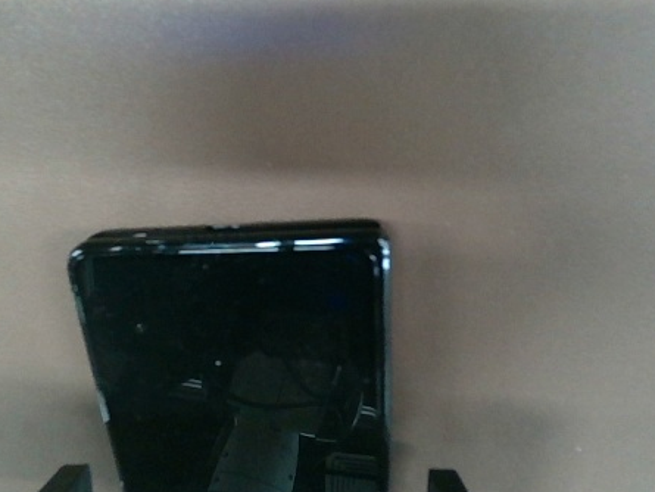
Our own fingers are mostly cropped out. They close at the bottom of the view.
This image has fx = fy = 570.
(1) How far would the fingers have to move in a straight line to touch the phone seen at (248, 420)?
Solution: Looks like 35 millimeters.
